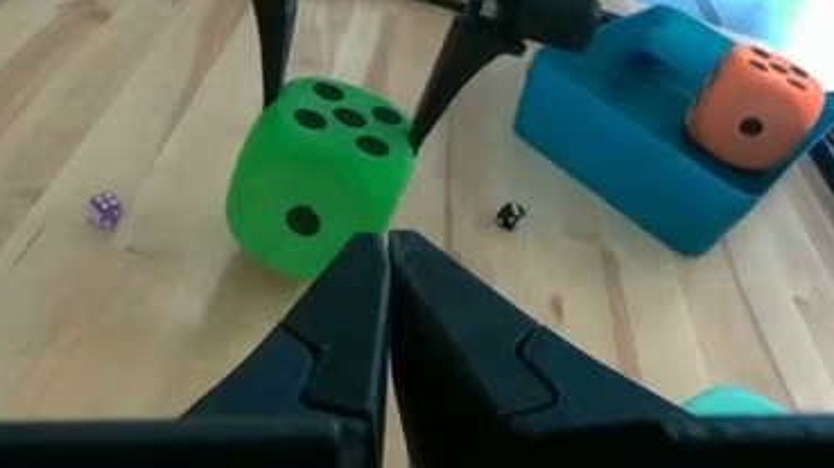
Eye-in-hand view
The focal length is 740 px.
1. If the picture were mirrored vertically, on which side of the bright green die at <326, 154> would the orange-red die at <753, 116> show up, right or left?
right
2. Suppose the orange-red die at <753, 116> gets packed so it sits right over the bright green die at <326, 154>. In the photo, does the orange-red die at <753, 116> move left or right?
left
